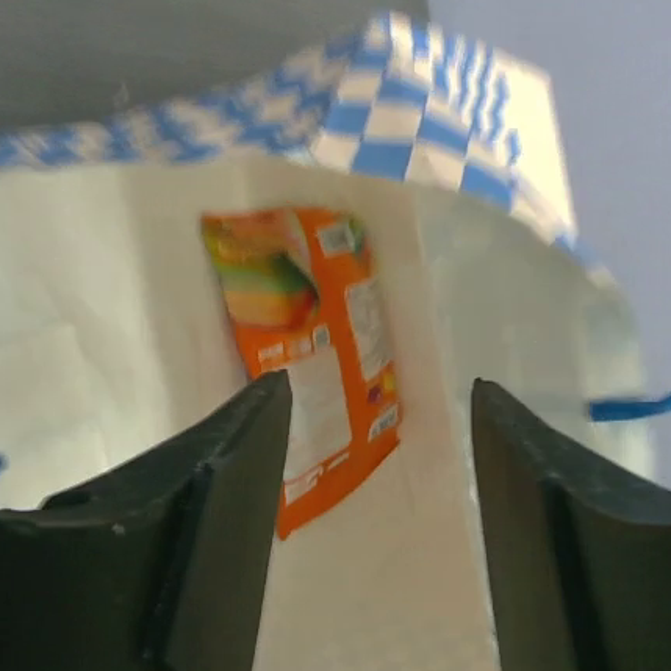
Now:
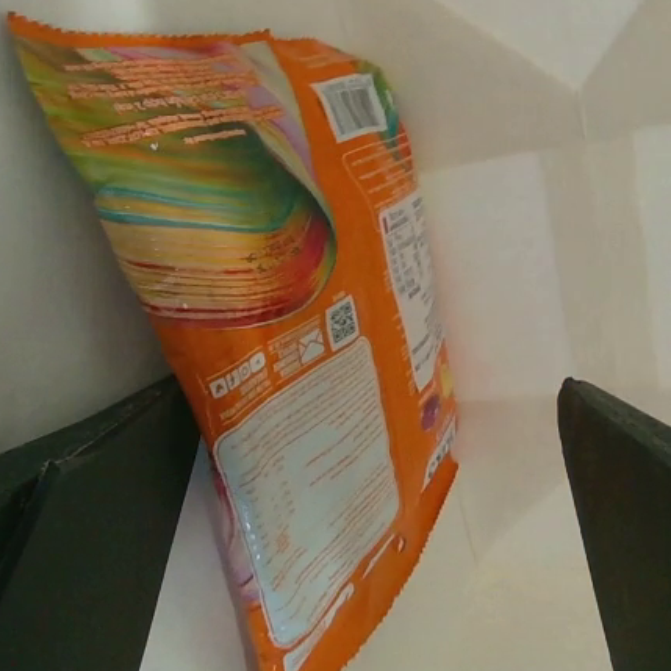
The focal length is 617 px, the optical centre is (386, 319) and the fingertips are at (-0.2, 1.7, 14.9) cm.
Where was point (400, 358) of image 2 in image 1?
[354, 360]
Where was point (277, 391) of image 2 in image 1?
[288, 362]
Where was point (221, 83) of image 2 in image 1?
[273, 232]
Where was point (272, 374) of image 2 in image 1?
[286, 355]
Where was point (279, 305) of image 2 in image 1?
[290, 325]
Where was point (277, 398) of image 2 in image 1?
[288, 365]
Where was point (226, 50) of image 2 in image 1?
[277, 217]
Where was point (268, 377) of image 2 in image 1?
[284, 356]
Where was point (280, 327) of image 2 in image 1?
[290, 334]
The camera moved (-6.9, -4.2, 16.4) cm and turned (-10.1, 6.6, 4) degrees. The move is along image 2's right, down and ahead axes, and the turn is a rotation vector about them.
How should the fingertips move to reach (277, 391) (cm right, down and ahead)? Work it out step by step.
Same point in image 1: (288, 362)
Lens distortion: small
With the camera's turn undone = (288, 362) rotated by (10.1, -6.6, -4) degrees = (213, 262)
Disparity in y = 262 - 391 = -129 px
Pixels from centre = 262 - 319 = -57 px
Depth = (focal length · move down - pixels from centre · move ahead) / disparity = (617 · (-4.2) - (-57) · 16.4) / (-129) = (-2591.4 - (-934.8)) / (-129) = -1656.6 / (-129) = 12.8 cm
Right of the camera = (x - centre x) · depth / focal length = (277 - 386) · 12.8 / 617 = -2.3 cm
Down from the camera = (y - centre y) · depth / focal length = (391 - 319) · 12.8 / 617 = 1.5 cm
From the fingertips = (right, down, depth) - fingertips = (-2.3, 1.5, 12.8) - (-0.2, 1.7, 14.9) = (-2.1, -0.2, -2.1) cm
Between the fingers? maybe
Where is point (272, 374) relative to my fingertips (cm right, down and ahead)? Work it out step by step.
Same point in image 1: (286, 355)
Lens distortion: small
With the camera's turn undone = (286, 355) rotated by (10.1, -6.6, -4) degrees = (210, 255)
Disparity in y = 255 - 374 = -119 px
Pixels from centre = 255 - 319 = -64 px
Depth = (focal length · move down - pixels from centre · move ahead) / disparity = (617 · (-4.2) - (-64) · 16.4) / (-119) = (-2591.4 - (-1049.6)) / (-119) = -1541.8 / (-119) = 13.0 cm
Right of the camera = (x - centre x) · depth / focal length = (272 - 386) · 13.0 / 617 = -2.4 cm
Down from the camera = (y - centre y) · depth / focal length = (374 - 319) · 13.0 / 617 = 1.2 cm
From the fingertips = (right, down, depth) - fingertips = (-2.4, 1.2, 13.0) - (-0.2, 1.7, 14.9) = (-2.2, -0.5, -1.9) cm
Between the fingers? no
